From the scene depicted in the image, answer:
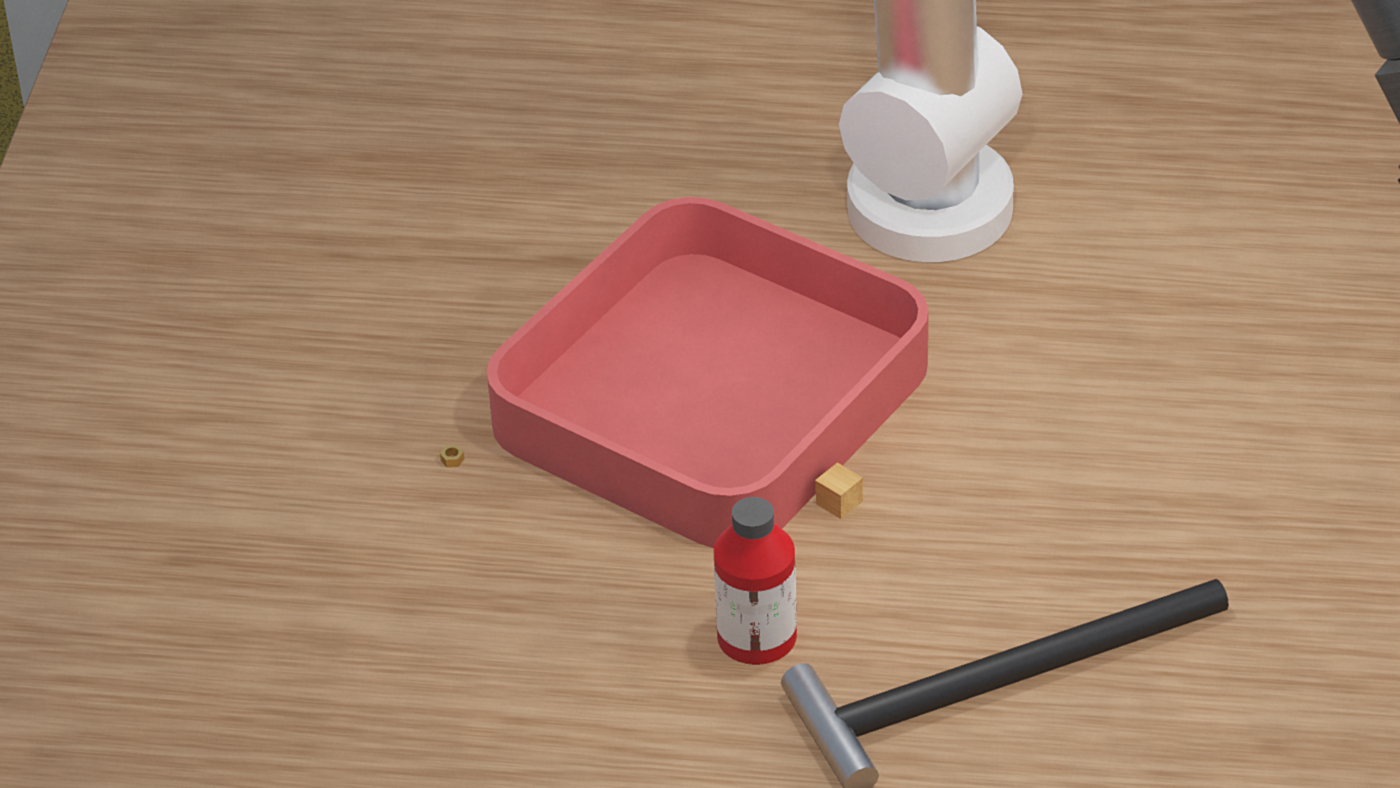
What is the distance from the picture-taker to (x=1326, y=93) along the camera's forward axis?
3.32 m

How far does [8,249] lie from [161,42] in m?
0.29

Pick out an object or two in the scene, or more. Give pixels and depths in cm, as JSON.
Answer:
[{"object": "bin", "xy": [708, 367], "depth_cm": 308.3}, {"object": "nut", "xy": [452, 452], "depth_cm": 302.1}]

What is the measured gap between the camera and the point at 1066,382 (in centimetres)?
306.1

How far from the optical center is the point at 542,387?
120.96 inches

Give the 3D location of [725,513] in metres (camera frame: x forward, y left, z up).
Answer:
(2.912, -0.019, -0.089)

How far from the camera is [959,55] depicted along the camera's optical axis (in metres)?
3.07

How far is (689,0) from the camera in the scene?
11.292 feet

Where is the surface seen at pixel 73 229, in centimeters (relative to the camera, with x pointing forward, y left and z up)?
(323.8, 51.9, 13.6)

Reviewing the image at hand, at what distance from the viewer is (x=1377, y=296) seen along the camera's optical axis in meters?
3.12

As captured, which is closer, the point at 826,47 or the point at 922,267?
the point at 922,267

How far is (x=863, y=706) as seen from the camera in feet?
9.12

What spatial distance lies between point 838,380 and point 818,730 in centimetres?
38.8

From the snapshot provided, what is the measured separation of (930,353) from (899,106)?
19.6 cm

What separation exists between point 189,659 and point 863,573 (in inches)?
19.77

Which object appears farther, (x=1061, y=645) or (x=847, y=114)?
(x=847, y=114)

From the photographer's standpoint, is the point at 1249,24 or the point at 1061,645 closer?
the point at 1061,645

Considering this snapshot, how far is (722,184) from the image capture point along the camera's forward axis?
3.25 metres
